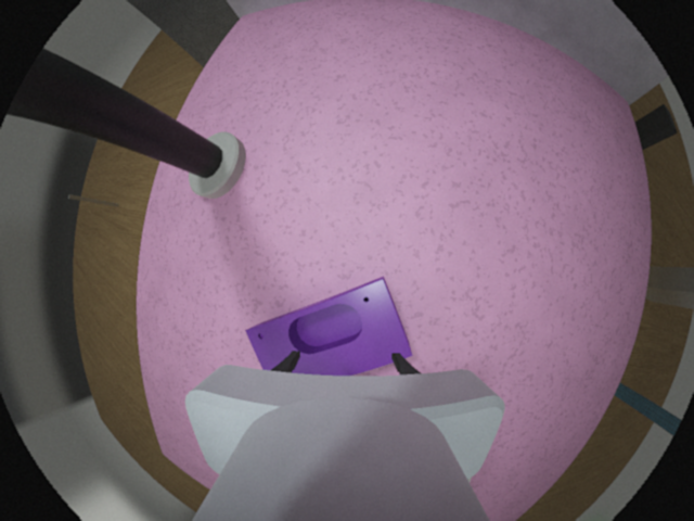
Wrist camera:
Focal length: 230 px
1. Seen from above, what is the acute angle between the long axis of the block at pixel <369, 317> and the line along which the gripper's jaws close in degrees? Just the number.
23
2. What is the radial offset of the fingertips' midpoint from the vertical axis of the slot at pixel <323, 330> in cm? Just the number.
3.2
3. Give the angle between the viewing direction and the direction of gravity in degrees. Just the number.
10
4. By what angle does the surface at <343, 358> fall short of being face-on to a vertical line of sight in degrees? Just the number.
0
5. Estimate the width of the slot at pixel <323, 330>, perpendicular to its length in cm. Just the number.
3.7
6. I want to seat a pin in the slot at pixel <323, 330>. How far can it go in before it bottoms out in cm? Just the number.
2.2
